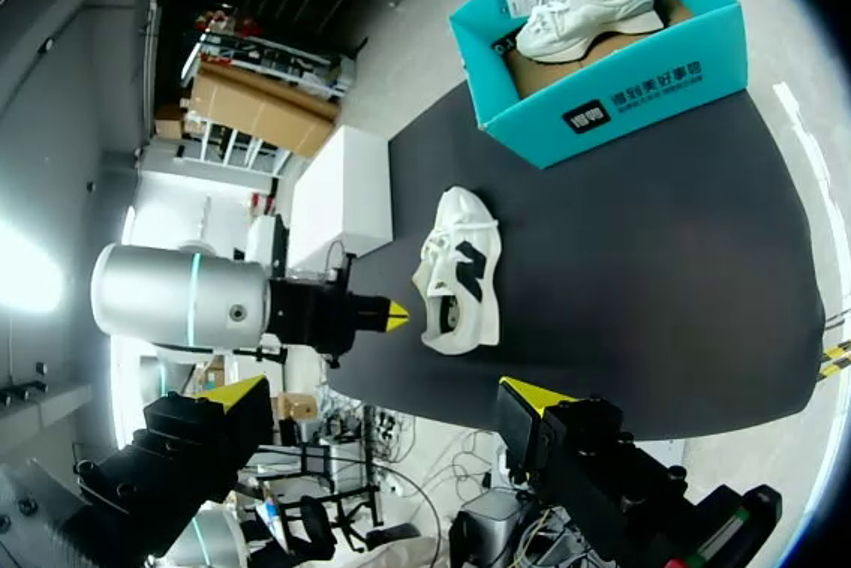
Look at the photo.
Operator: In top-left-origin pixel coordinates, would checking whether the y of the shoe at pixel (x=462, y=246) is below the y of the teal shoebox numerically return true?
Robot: No
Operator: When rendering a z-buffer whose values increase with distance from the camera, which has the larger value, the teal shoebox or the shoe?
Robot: The shoe
